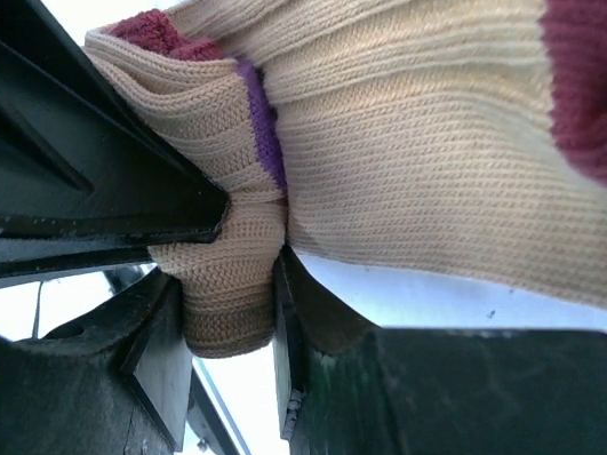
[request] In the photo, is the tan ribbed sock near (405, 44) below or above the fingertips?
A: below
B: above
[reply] B
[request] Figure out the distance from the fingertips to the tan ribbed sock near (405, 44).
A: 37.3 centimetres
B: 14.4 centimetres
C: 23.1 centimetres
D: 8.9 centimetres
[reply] D
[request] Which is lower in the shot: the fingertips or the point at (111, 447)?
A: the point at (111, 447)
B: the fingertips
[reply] A
